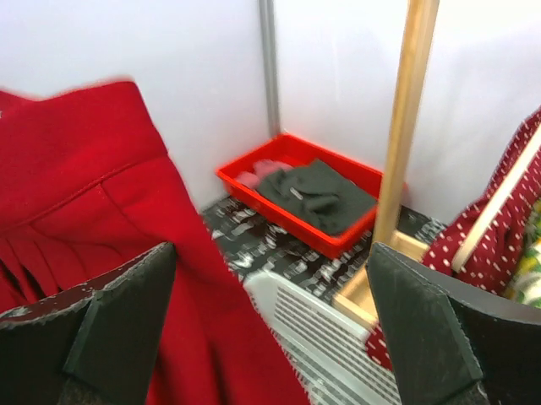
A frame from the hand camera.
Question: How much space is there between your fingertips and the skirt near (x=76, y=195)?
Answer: 9.3cm

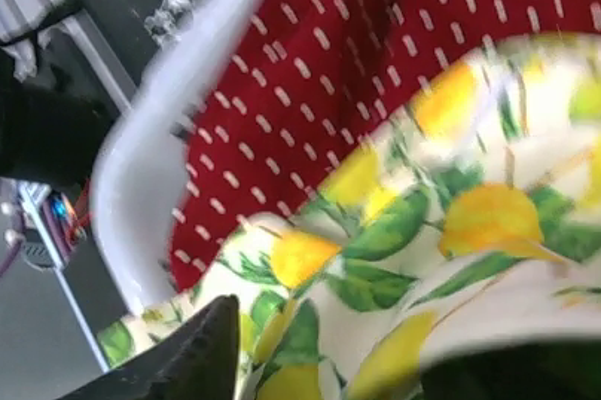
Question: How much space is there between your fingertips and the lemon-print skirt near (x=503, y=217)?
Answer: 5.1cm

